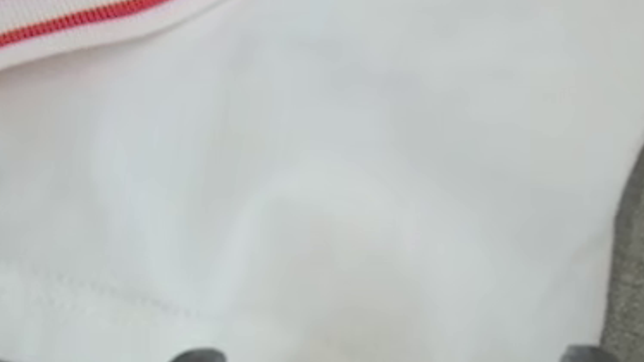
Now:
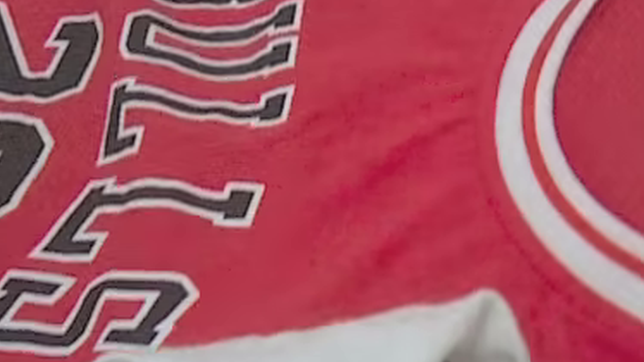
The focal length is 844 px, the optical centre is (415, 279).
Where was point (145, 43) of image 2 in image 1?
out of view
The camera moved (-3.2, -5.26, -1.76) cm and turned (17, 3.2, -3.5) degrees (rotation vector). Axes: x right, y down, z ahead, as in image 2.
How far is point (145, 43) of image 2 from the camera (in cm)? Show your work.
Match in image 1: out of view, so can't triangulate
Depth by eye ≈ 26.0 cm
